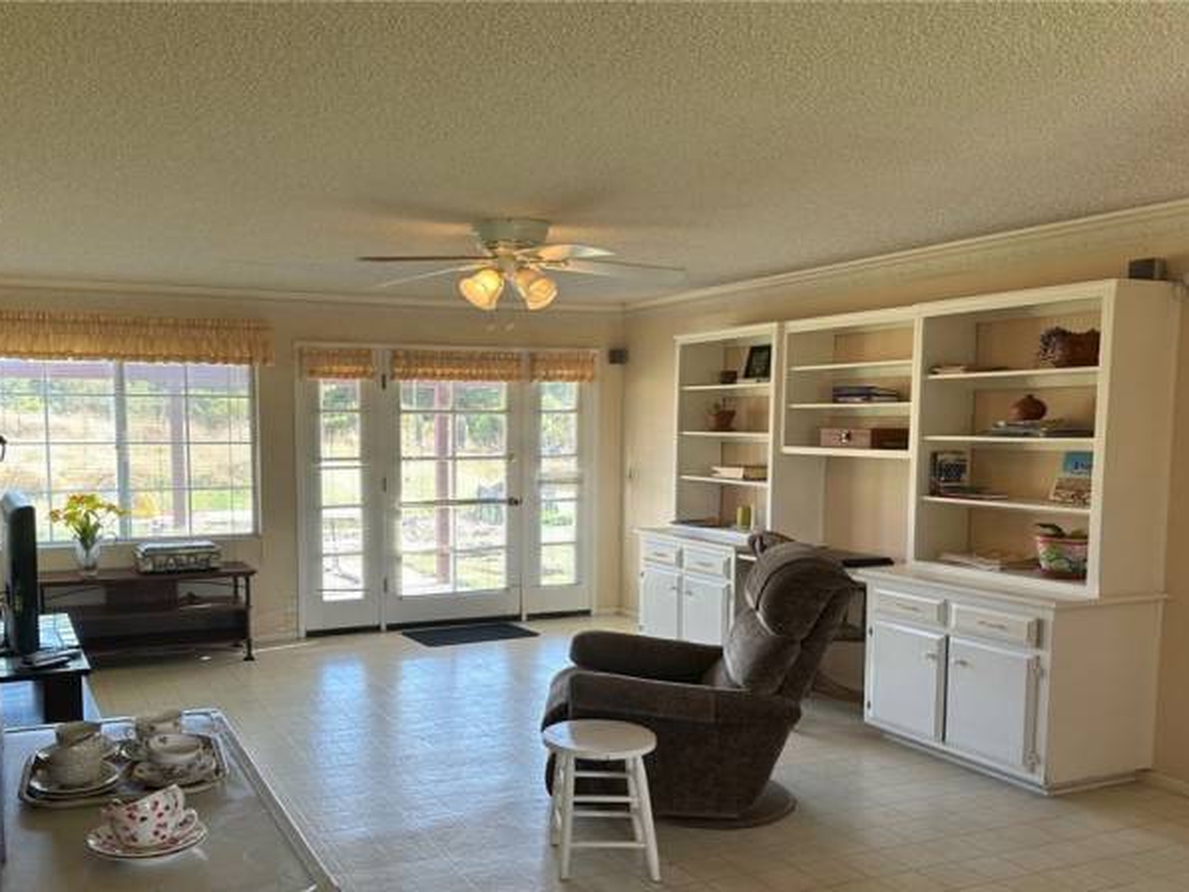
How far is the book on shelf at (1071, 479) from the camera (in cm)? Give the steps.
Edge pixels: (1072, 450), (1072, 506)
Actual span ≈ 23.1 cm
Apparent span = 506 - 450 = 56 px
Focal length ≈ 1040 px
Depth = focal length × actual span / apparent span = 1040 × 23.1 / 56 = 429.0 cm
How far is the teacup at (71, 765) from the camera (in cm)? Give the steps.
Edge pixels: (46, 762), (103, 762)
Actual span ≈ 11.0 cm
Apparent span = 103 - 46 = 57 px
Depth = focal length × actual span / apparent span = 1040 × 11.0 / 57 = 200.7 cm
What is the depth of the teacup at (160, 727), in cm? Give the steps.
Edge pixels: (134, 733), (182, 718)
Actual span ≈ 11.0 cm
Apparent span = √((182 - 134)² + (733 - 718)²) = 50 px
Depth = focal length × actual span / apparent span = 1040 × 11.0 / 50 = 228.8 cm
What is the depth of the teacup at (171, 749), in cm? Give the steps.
Edge pixels: (145, 751), (203, 751)
Actual span ≈ 11.6 cm
Apparent span = 203 - 145 = 58 px
Depth = focal length × actual span / apparent span = 1040 × 11.6 / 58 = 208.0 cm
